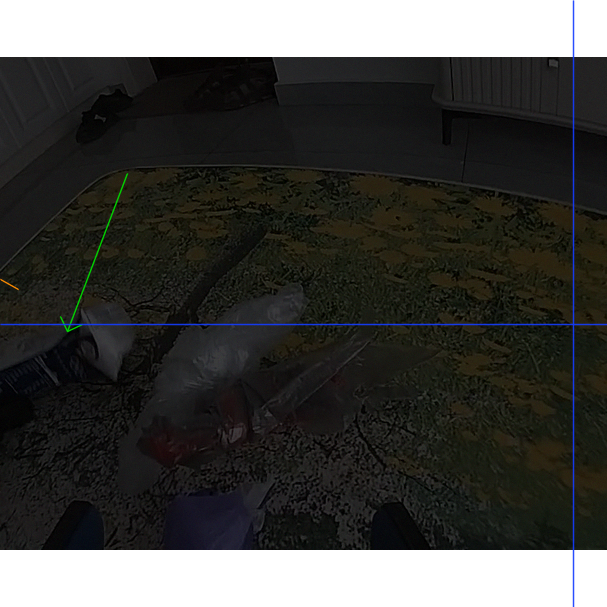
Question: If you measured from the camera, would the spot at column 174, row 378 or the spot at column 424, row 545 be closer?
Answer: the spot at column 424, row 545

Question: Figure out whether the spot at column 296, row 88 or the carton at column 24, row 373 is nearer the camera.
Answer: the carton at column 24, row 373

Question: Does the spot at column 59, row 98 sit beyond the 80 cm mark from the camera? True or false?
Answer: true

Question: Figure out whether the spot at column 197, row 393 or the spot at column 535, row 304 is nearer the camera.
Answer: the spot at column 197, row 393

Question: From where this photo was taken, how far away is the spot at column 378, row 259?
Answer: 27.5 cm

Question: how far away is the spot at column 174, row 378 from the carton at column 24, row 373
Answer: 8.3 cm

